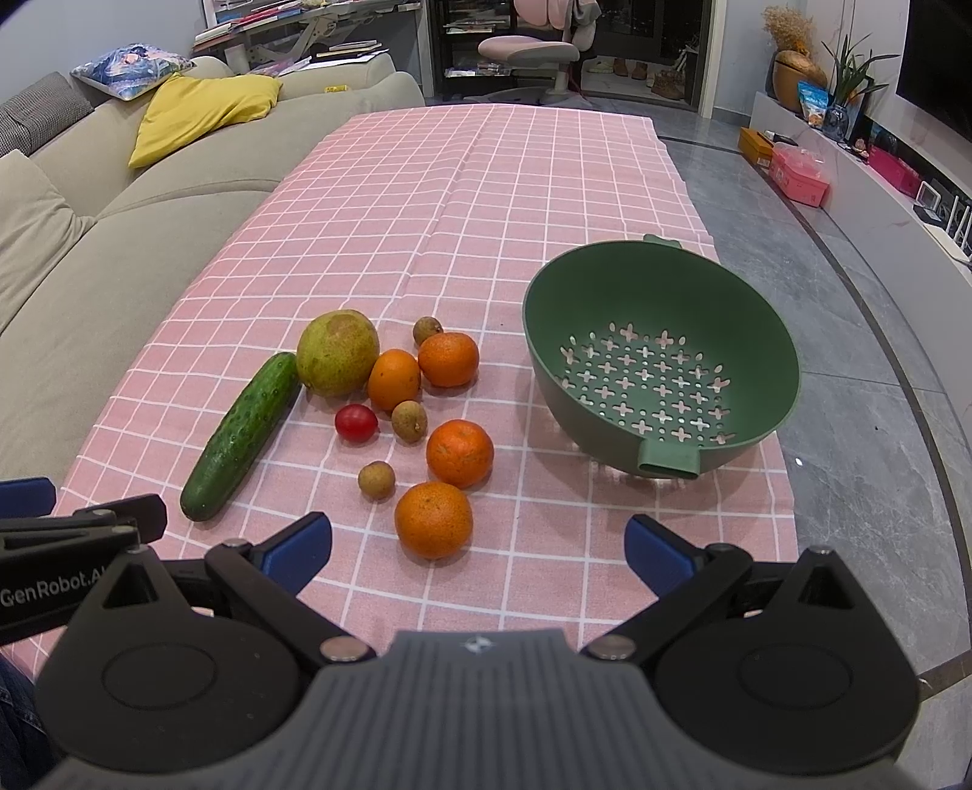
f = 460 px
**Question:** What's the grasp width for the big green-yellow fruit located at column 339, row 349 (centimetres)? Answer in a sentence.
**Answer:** I'd estimate 6.2 centimeters.

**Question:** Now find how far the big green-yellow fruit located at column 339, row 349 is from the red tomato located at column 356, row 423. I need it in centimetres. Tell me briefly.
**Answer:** Roughly 5.4 centimeters.

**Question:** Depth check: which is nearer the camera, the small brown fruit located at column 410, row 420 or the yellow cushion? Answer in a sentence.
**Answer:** The closer one is the small brown fruit.

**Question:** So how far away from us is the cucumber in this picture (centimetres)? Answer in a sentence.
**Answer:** The camera is 31.5 centimeters from the cucumber.

